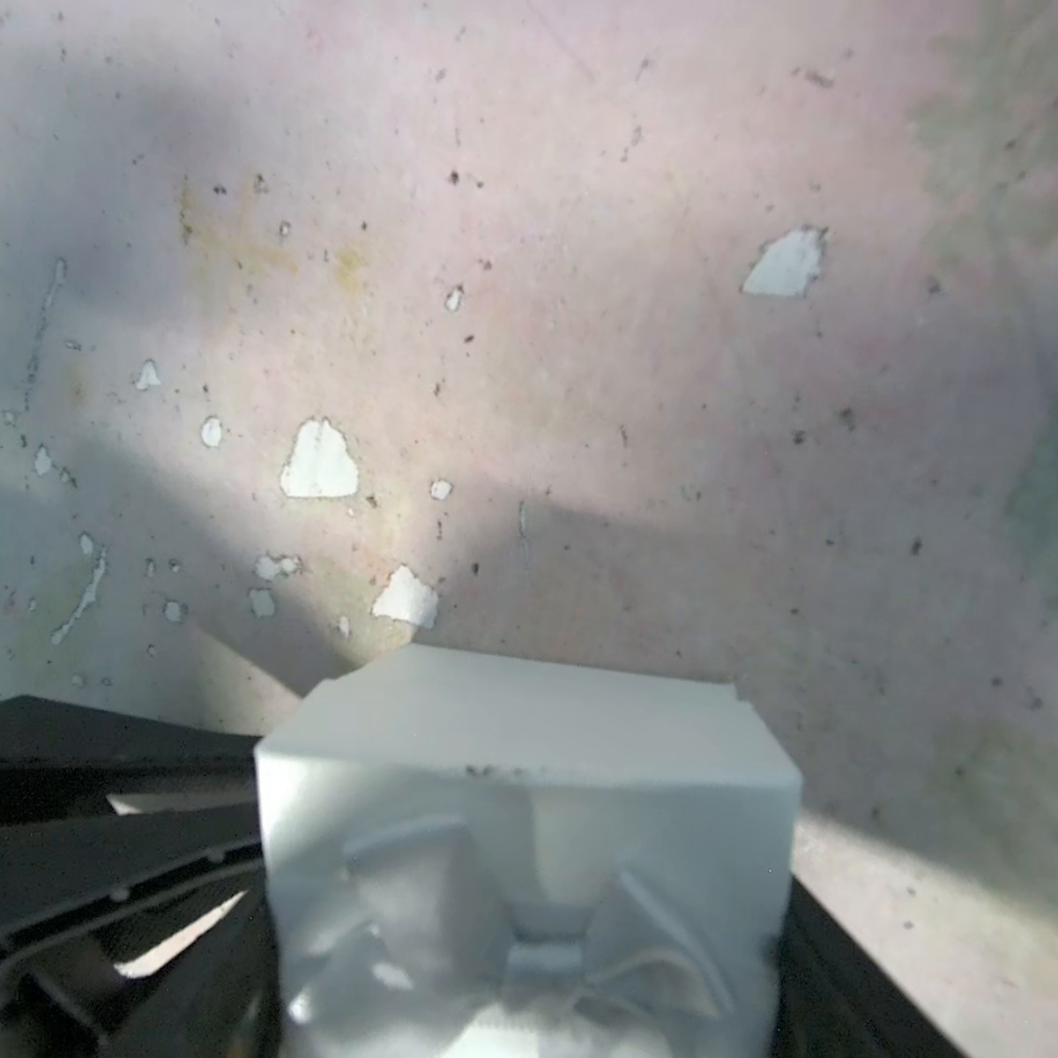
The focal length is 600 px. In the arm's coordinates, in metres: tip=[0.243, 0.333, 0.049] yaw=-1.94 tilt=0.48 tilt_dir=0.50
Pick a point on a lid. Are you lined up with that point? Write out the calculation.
Lid: pixel (529, 870)
Going straight down, the gripper lands at: (508, 887)
Gap right in the picture ≈ 0.010 m
Gap up in the picture ≈ 0.017 m
Picture right, in the arm's axes = (cos(yaw), sin(yaw)) = (cos(-1.94), sin(-1.94)) = (-0.361, -0.933)
Picture up, in the arm's axes = (-sin(yaw), cos(yaw)) = (0.933, -0.361)
Move = gap right · picture right + gap up · picture up = 0.010 · (-0.361, -0.933) + 0.017 · (0.933, -0.361) = (0.012, -0.015) m
New position = tip + move = (0.243, 0.333) + (0.012, -0.015) = (0.255, 0.318) m
Distance to move = √(0.012² + (-0.015)²) = 0.019 m
Lined up (within 0.02 m)? 0.019 < 0.02, so yes
